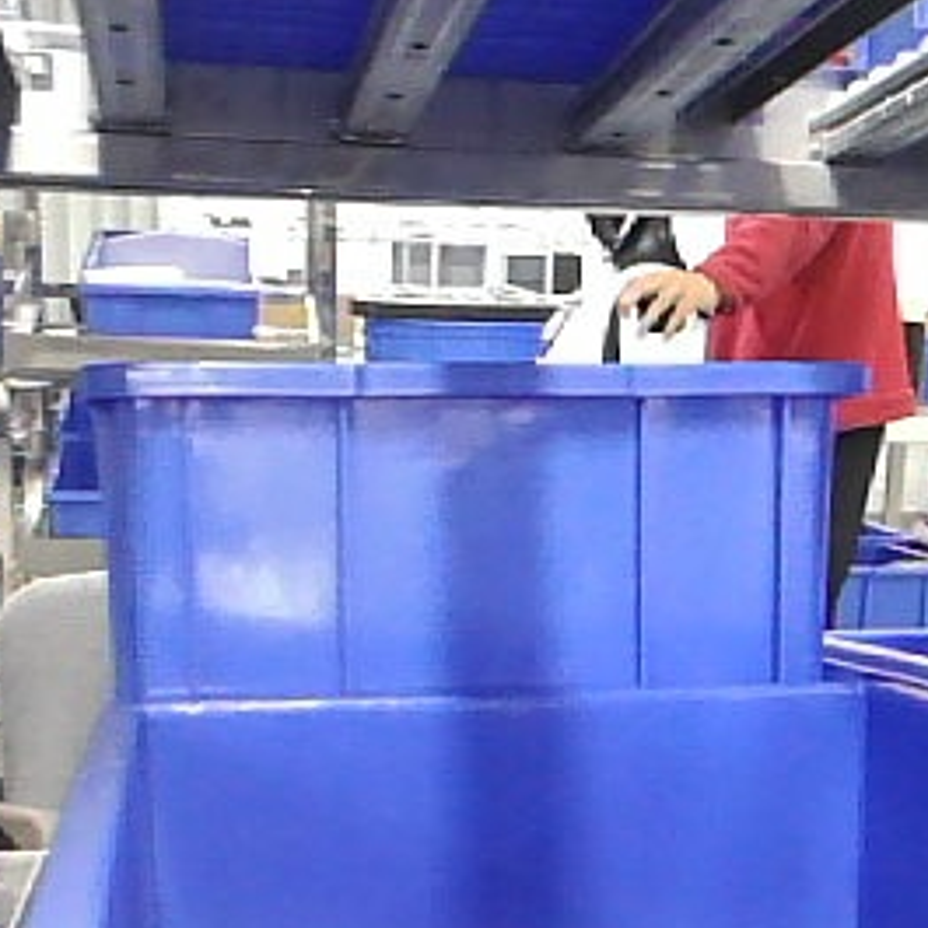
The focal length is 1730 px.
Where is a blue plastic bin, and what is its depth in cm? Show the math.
Pixel: (323, 527)
Opposite edges: (113, 530), (821, 530)
Span in the image = 821 − 113 = 708 px
True span ≈ 30.7 cm
Depth = focal length × true span ÷ span in the image = 1730 × 30.7 ÷ 708 = 75.0 cm
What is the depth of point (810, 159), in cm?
105.0
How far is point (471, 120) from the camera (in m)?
1.01
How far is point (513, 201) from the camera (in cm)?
104.0
